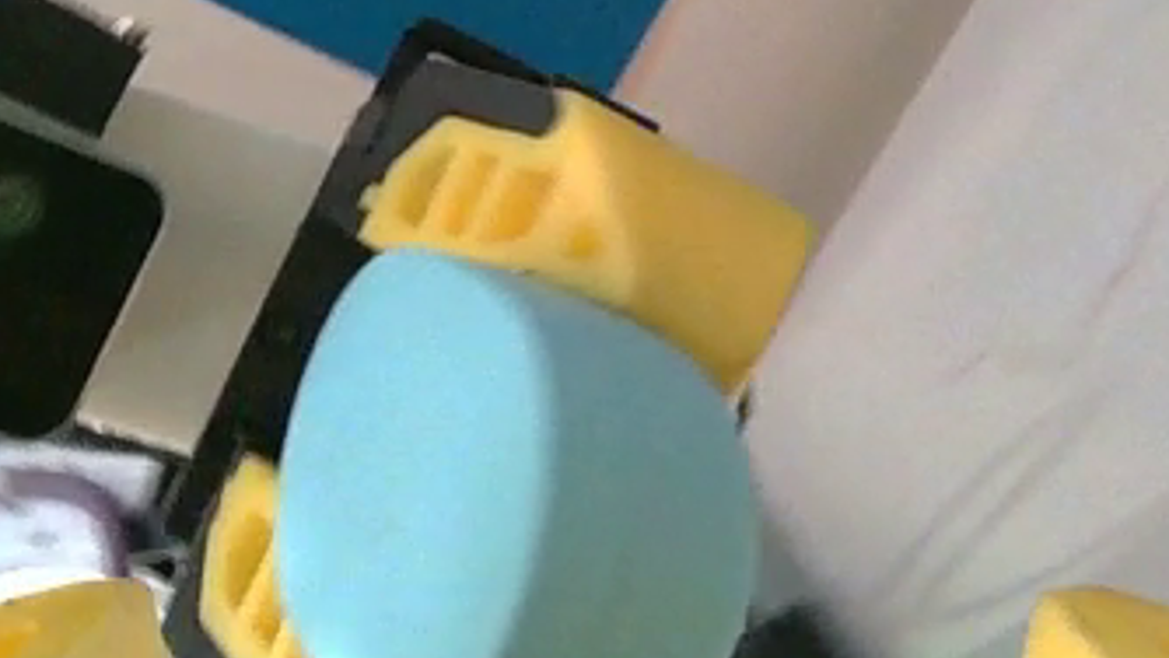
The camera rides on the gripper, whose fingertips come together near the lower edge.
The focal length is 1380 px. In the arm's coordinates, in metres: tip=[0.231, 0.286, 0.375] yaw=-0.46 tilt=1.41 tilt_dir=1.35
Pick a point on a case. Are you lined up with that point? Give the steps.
Case: pixel (512, 512)
Going straight down, the gripper lands: below the picture
Offset right in the picture ≈ -0.013 m
Offset up in the picture ≈ 0.017 m
Picture right, in the arm's axes = (cos(yaw), sin(yaw)) = (cos(-0.46), sin(-0.46)) = (0.896, -0.444)
Picture up, in the arm's axes = (-sin(yaw), cos(yaw)) = (0.444, 0.896)
Move = offset right × picture right + offset up × picture up = -0.013 × (0.896, -0.444) + 0.017 × (0.444, 0.896) = (-0.004, 0.021) m
New position = tip + move = (0.231, 0.286) + (-0.004, 0.021) = (0.227, 0.307) m
Length of the move = √((-0.004)² + 0.021²) = 0.021 m
Lined up (within 0.02 m)? 0.021 ≥ 0.02, so no
